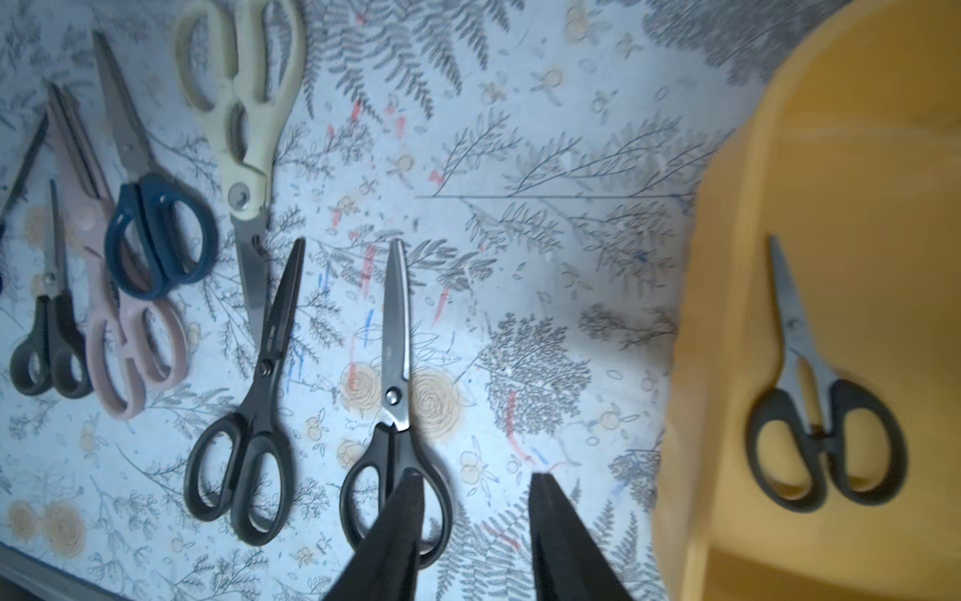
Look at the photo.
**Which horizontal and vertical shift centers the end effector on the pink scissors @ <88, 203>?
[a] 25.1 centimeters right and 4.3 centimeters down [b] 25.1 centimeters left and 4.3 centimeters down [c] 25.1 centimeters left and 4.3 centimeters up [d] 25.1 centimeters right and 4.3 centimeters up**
c

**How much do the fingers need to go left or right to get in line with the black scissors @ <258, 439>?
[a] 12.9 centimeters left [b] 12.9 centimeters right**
a

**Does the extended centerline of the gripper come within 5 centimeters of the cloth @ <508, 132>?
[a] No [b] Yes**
a

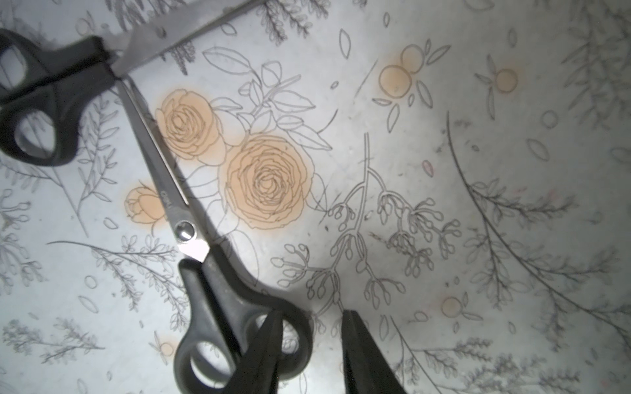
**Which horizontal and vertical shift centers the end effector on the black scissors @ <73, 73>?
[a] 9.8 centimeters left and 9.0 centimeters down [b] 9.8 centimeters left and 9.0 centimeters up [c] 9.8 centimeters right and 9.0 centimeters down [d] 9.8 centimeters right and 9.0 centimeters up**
b

